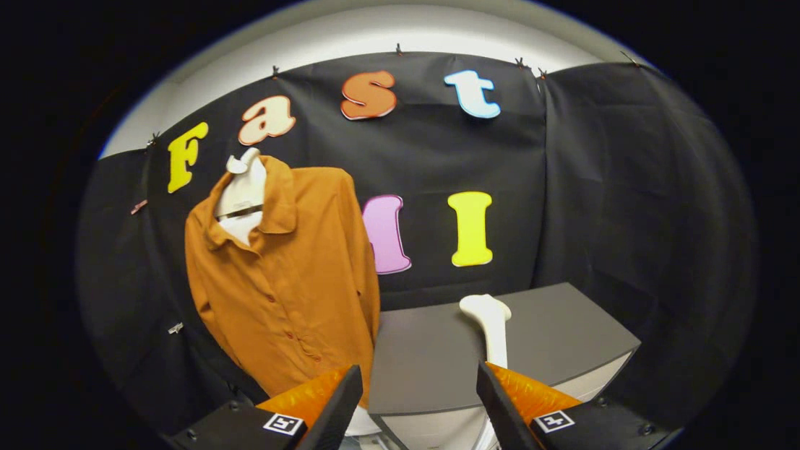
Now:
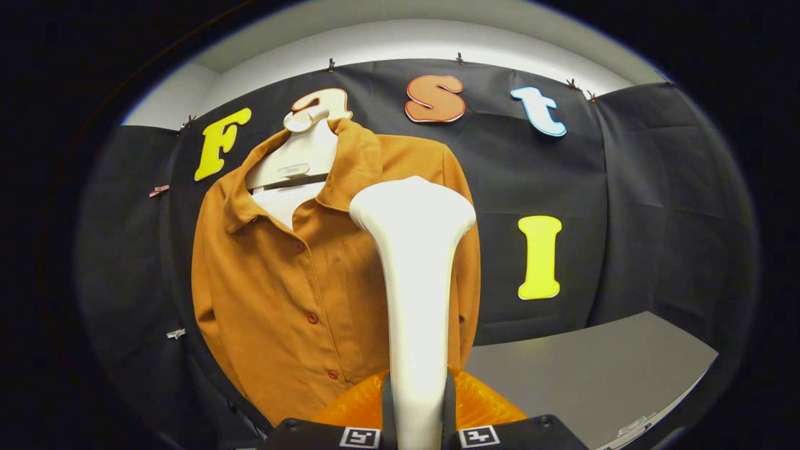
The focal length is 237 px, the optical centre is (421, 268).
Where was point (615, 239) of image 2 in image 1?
[552, 210]
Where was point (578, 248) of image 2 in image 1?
[511, 219]
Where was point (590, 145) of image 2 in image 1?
[528, 122]
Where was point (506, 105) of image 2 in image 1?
[437, 93]
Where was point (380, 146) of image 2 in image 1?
[293, 181]
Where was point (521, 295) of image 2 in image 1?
[455, 263]
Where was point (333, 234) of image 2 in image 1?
[273, 246]
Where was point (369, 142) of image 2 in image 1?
[286, 179]
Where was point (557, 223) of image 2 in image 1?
[487, 198]
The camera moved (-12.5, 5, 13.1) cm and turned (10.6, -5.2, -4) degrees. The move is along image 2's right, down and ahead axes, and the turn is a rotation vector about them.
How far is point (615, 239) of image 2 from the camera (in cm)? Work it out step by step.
Same point in image 1: (552, 210)
Lens distortion: too large to triangulate
Depth ≈ 67.1 cm
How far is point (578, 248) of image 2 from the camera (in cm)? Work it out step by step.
Same point in image 1: (511, 219)
Lens distortion: too large to triangulate
Depth ≈ 70.9 cm
